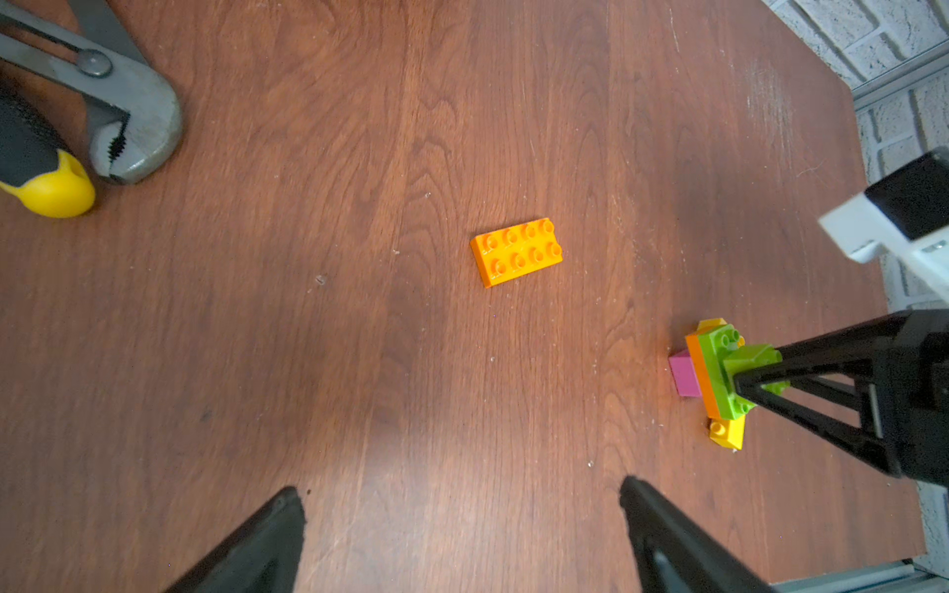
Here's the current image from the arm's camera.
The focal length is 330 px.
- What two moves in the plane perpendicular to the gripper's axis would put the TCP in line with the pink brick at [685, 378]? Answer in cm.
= right 18.6; down 9.2
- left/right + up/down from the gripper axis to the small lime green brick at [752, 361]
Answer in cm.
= right 21.3; down 5.9
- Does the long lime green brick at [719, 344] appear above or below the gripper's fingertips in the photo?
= above
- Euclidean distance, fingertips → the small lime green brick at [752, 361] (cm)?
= 26.2
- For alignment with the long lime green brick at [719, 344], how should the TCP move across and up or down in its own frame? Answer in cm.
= right 20.4; down 6.0
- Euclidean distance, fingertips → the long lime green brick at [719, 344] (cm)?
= 26.9
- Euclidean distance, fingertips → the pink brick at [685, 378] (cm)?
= 26.4
